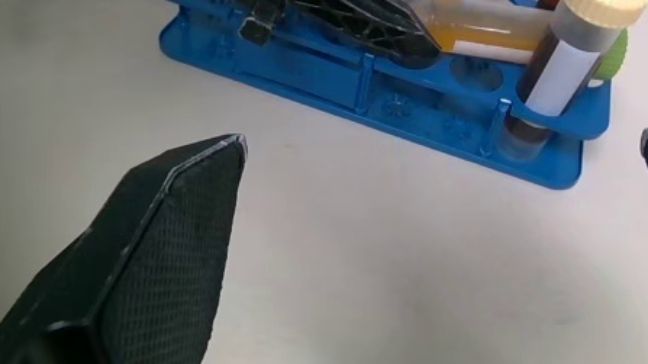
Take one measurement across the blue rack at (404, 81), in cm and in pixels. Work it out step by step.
Physical size ≈ 23.5 cm
Edges: (178, 12), (591, 139)
Apparent size = √((591 - 178)² + (139 - 12)²) = 432 px
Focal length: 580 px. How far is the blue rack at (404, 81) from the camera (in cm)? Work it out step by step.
Distance = focal length · physical size / apparent size = 580 · 23.5 / 432 = 31.6 cm
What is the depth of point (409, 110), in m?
0.31
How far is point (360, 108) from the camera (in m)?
0.30
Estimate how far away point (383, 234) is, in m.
0.27
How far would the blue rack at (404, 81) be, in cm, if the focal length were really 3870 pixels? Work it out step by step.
Distance = focal length · physical size / apparent size = 3870 · 23.5 / 432 = 210.5 cm
